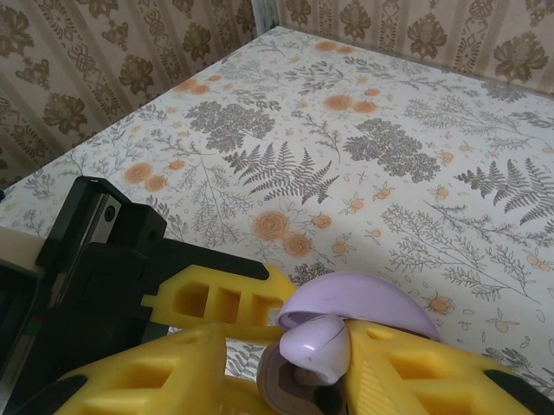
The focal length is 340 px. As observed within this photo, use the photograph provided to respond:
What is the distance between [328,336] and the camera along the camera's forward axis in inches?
3.28

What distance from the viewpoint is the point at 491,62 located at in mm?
505

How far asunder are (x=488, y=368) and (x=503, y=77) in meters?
0.580

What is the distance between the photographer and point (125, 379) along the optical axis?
68mm

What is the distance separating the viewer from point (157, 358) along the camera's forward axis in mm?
71

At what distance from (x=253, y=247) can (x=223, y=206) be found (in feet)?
0.240

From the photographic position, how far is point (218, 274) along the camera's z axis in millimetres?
134

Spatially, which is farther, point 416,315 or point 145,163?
point 145,163

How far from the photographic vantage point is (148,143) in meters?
0.506

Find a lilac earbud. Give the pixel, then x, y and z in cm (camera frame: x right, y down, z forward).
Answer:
(317,344), at (0.9, 3.4, 8.2)

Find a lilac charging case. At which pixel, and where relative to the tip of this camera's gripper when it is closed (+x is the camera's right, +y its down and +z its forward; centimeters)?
(363, 298), offset (2.2, -1.0, 0.0)

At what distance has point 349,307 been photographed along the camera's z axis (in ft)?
0.299

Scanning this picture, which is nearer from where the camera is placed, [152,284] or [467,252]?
[152,284]

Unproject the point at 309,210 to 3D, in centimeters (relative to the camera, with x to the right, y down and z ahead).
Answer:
(3.4, 0.4, 38.2)

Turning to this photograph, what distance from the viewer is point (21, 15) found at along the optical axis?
46.8 centimetres

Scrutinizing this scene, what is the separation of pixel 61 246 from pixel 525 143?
47.7 centimetres

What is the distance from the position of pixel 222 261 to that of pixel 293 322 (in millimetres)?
47

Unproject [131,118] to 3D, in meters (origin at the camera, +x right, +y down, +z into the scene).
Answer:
(-0.246, -0.147, 0.557)

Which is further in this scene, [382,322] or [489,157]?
[489,157]
